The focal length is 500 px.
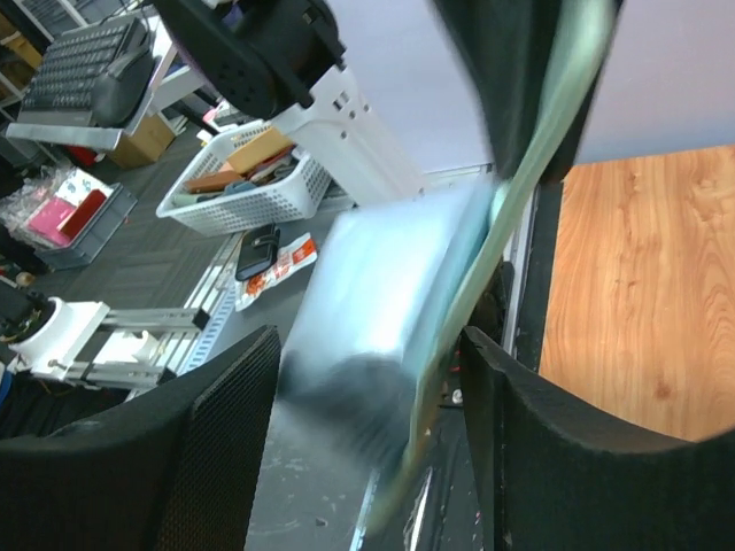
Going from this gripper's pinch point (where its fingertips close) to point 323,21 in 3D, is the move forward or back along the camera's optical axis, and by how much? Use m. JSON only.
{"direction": "forward", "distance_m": 0.216}

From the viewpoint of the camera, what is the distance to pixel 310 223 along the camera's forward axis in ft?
2.86

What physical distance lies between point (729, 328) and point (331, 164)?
0.40 metres

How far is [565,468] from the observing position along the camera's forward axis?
0.195 feet

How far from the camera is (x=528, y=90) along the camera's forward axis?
11.5 centimetres

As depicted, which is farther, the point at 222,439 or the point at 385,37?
the point at 385,37

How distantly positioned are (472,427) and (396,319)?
1.30 inches

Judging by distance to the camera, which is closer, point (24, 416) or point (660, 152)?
point (660, 152)

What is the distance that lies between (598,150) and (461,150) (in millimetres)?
200

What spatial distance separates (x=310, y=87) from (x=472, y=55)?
0.26 m

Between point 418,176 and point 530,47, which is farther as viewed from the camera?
point 418,176

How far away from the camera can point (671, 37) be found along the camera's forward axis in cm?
54.7

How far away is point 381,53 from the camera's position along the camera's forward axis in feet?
2.22

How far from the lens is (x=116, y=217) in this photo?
3550 mm

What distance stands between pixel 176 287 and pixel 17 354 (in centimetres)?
177.4

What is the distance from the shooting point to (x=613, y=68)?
0.59 m

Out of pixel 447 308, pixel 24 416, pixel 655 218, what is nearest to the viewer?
pixel 447 308

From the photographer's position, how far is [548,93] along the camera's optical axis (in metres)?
0.11

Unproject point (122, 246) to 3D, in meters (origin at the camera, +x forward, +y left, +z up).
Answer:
(3.292, 1.600, 0.192)

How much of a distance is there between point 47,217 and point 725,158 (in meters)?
3.71

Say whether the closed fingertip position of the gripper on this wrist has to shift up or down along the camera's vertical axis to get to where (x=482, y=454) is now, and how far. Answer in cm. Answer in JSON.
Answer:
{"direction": "down", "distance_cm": 2.1}

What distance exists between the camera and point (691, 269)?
1.658 ft

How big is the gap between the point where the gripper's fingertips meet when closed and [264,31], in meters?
0.28

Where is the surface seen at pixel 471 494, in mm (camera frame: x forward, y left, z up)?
(462, -99, -207)

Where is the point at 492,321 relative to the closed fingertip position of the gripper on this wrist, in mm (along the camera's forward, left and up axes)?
(391, -137, -33)

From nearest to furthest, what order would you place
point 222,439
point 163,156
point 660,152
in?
point 222,439
point 660,152
point 163,156

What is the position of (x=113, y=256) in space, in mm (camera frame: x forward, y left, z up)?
(3273, 1650, 124)
